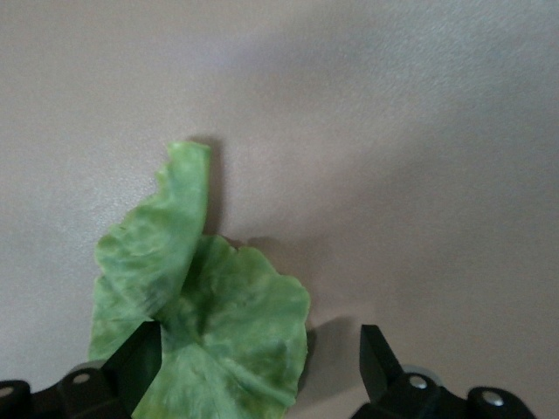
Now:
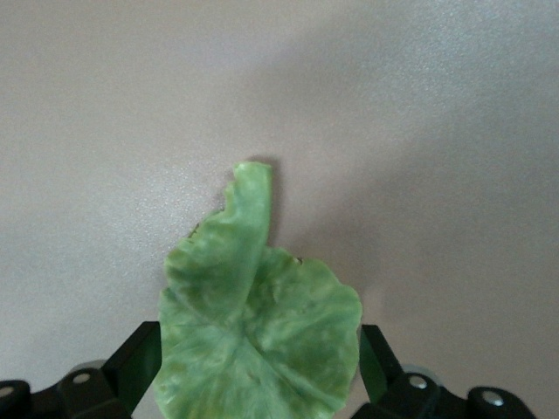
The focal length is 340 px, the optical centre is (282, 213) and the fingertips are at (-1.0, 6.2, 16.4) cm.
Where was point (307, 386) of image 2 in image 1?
[255, 381]
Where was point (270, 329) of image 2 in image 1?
[211, 322]
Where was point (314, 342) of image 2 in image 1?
[260, 336]
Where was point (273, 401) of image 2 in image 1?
[220, 399]
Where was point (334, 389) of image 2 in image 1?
[284, 385]
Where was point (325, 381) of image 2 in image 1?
[273, 376]
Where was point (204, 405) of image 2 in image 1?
[147, 405]
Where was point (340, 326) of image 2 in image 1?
[286, 318]
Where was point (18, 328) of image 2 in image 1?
out of view
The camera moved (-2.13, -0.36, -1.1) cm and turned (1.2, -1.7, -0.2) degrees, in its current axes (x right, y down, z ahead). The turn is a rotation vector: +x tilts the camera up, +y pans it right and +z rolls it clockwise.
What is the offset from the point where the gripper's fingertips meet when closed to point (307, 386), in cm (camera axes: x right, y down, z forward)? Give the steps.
Match in image 1: (255, 381)
Lens distortion: small
Corrected for the turn = (255, 381) rotated by (-1.2, 1.7, 0.2) degrees = (264, 390)
Parallax in x = 264 - 307 = -43 px
Pixels from centre = 264 - 282 = -18 px
Depth = (focal length · move right - pixels from centre · move ahead) / parallax = (340 · (-2.13) - (-18) · (-1.1)) / (-43) = (-724.2 - 19.8) / (-43) = -744 / (-43) = 17.3 cm
Right of the camera = (x - centre x) · depth / focal length = (307 - 282) · 17.3 / 340 = 1.3 cm
Down from the camera = (y - centre y) · depth / focal length = (386 - 213) · 17.3 / 340 = 8.8 cm
From the fingertips = (right, down, depth) - fingertips = (1.3, 8.8, 17.3) - (-1.0, 6.2, 16.4) = (2.3, 2.6, 0.9) cm
Between the fingers? no
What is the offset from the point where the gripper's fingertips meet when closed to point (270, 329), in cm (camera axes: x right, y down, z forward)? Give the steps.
Match in image 1: (211, 322)
Lens distortion: small
Corrected for the turn = (211, 322) rotated by (-1.2, 1.7, 0.2) degrees = (221, 329)
Parallax in x = 221 - 270 = -49 px
Pixels from centre = 221 - 282 = -61 px
Depth = (focal length · move right - pixels from centre · move ahead) / parallax = (340 · (-2.13) - (-61) · (-1.1)) / (-49) = (-724.2 - 67.1) / (-49) = -791.3 / (-49) = 16.1 cm
Right of the camera = (x - centre x) · depth / focal length = (270 - 282) · 16.1 / 340 = -0.6 cm
Down from the camera = (y - centre y) · depth / focal length = (329 - 213) · 16.1 / 340 = 5.5 cm
From the fingertips = (right, down, depth) - fingertips = (-0.6, 5.5, 16.1) - (-1.0, 6.2, 16.4) = (0.4, -0.7, -0.3) cm
Between the fingers? yes
